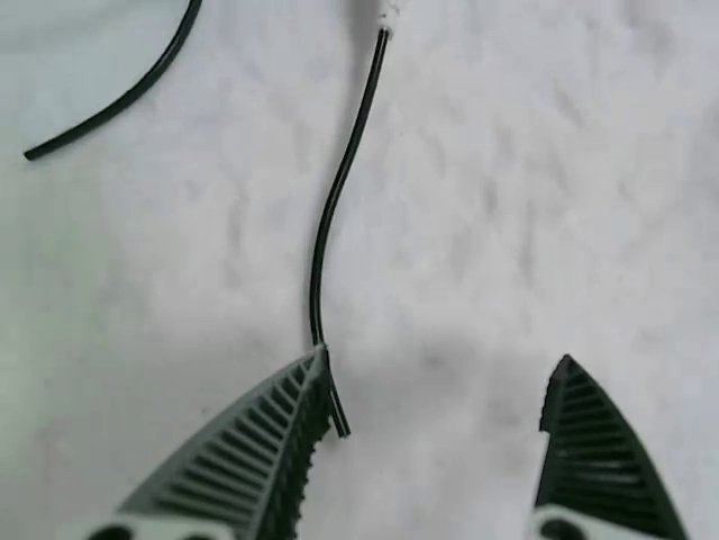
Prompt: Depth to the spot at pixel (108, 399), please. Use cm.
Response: 14.9 cm

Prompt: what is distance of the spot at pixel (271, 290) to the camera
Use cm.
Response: 15.2 cm

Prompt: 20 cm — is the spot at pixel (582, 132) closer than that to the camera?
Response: yes

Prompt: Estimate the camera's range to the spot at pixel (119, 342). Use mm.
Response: 152 mm

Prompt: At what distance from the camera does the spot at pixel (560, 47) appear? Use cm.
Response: 15.9 cm

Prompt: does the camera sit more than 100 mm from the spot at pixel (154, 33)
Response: yes

